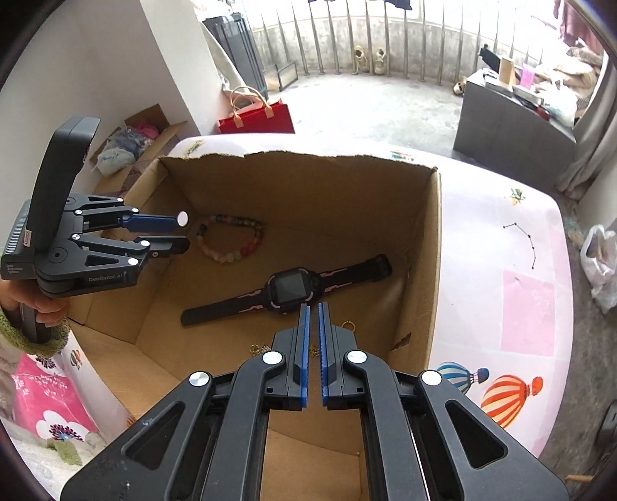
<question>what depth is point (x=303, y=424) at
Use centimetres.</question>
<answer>17.1</answer>
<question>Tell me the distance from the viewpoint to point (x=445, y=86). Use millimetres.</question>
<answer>1315</answer>
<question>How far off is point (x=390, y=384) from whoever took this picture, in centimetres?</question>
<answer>6.3</answer>
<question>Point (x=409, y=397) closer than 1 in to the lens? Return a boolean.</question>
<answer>False</answer>
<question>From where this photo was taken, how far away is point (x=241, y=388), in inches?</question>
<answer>2.4</answer>
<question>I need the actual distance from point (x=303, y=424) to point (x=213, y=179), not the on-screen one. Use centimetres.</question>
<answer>25.6</answer>
